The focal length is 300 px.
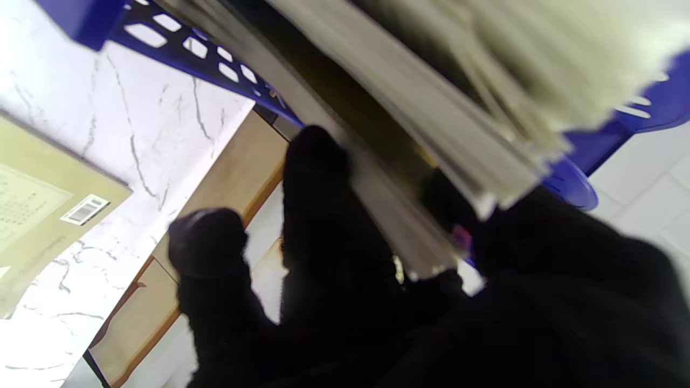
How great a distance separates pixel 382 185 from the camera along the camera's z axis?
0.08 metres

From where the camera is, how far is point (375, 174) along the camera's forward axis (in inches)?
3.01

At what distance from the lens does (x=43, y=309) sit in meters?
0.30

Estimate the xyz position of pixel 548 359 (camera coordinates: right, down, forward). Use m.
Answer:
(0.032, 0.025, 0.044)

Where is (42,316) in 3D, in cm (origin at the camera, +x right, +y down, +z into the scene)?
(-31.4, 13.1, 30.7)

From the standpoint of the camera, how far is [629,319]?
0.149 feet

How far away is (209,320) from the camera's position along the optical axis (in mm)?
80

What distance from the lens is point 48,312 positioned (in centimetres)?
30.9

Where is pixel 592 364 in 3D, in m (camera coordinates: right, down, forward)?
(0.038, 0.025, 0.043)

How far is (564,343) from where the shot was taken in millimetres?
45

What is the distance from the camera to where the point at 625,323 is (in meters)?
0.04

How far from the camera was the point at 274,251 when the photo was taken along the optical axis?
51.8 centimetres
